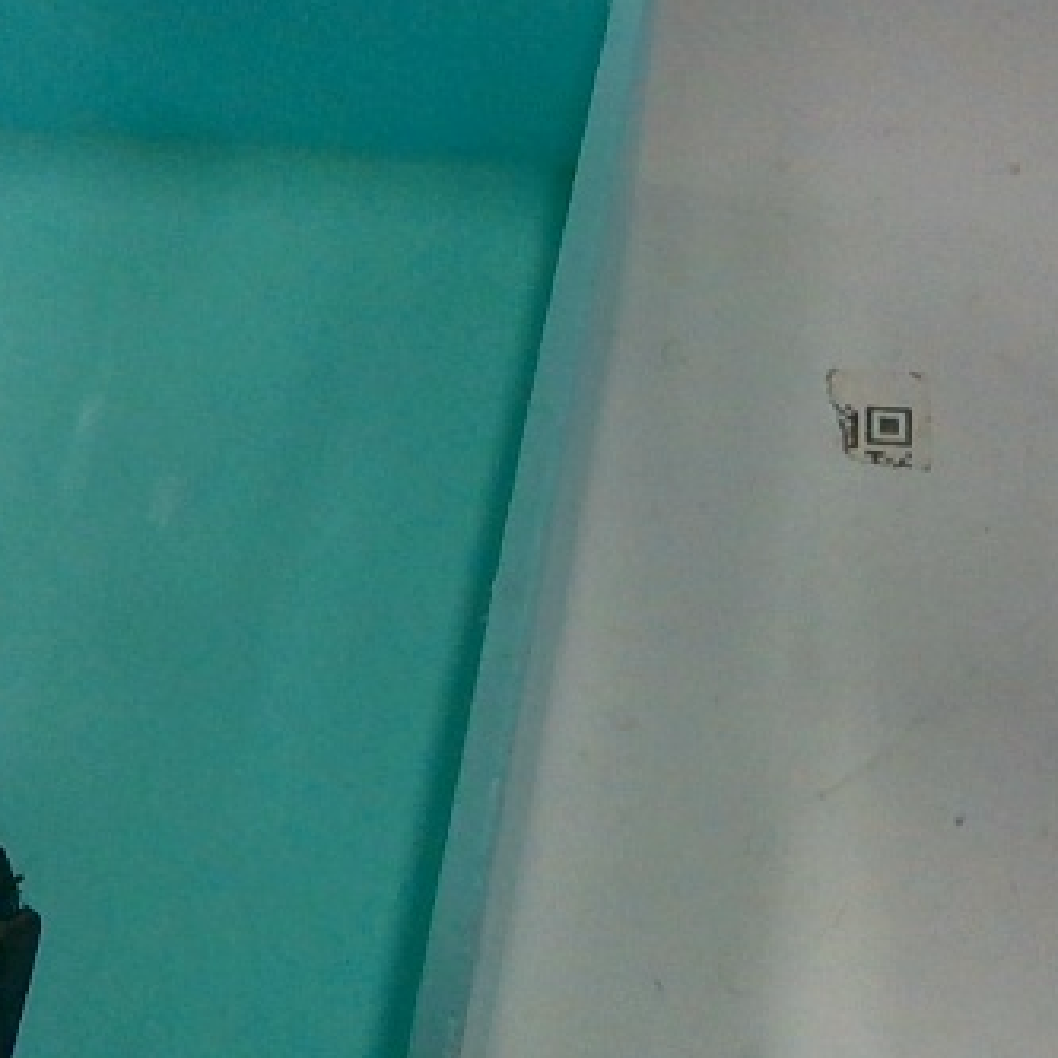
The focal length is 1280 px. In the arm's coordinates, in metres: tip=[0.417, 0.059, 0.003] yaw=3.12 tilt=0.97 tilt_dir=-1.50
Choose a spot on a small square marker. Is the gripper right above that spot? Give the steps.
Small square marker: pixel (878, 424)
Where the gripper would land: (582, 1036)
Error right in the image ≈ 0.055 m
Error up in the image ≈ 0.103 m
Image right, in the arm's axes = (cos(yaw), sin(yaw)) = (cos(3.12), sin(3.12)) = (-1.000, 0.022)
Image up, in the arm's axes = (-sin(yaw), cos(yaw)) = (-0.022, -1.000)
Move = error right × image right + error up × image up = 0.055 × (-1.000, 0.022) + 0.103 × (-0.022, -1.000) = (-0.057, -0.102) m
Goal = tip + move = (0.417, 0.059) + (-0.057, -0.102) = (0.360, -0.043) m
Distance to move = √((-0.057)² + (-0.102)²) = 0.117 m
Lined up (within 0.02 m)? 0.117 ≥ 0.02, so no
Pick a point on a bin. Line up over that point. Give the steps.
Bin: pixel (33, 452)
Where the gripper would land: (582, 1036)
Error right in the image ≈ -0.100 m
Error up in the image ≈ 0.106 m
Image right, in the arm's axes = (cos(yaw), sin(yaw)) = (cos(3.12), sin(3.12)) = (-1.000, 0.022)
Image up, in the arm's axes = (-sin(yaw), cos(yaw)) = (-0.022, -1.000)
Move = error right × image right + error up × image up = -0.100 × (-1.000, 0.022) + 0.106 × (-0.022, -1.000) = (0.098, -0.108) m
Goal = tip + move = (0.417, 0.059) + (0.098, -0.108) = (0.515, -0.049) m
Distance to move = √(0.098² + (-0.108)²) = 0.146 m
Lined up already (within 0.02 m)? 0.146 ≥ 0.02, so no
